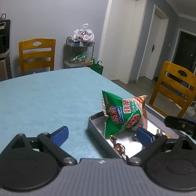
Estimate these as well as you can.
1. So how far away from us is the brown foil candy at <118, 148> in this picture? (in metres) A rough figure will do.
Roughly 0.22 m.
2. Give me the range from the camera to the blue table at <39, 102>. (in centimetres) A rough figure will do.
Roughly 32 cm.
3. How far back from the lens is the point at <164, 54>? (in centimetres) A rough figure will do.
Roughly 289 cm.
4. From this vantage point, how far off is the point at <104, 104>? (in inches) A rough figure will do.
Roughly 10 in.
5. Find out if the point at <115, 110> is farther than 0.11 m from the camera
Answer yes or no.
Yes.
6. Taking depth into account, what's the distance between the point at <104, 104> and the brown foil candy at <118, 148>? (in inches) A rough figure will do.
Roughly 4 in.
